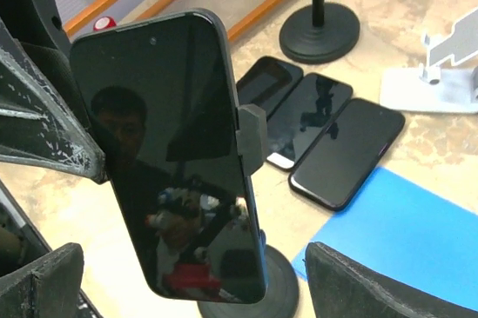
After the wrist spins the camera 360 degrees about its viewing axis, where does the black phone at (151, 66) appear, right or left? Left
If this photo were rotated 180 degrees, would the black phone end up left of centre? No
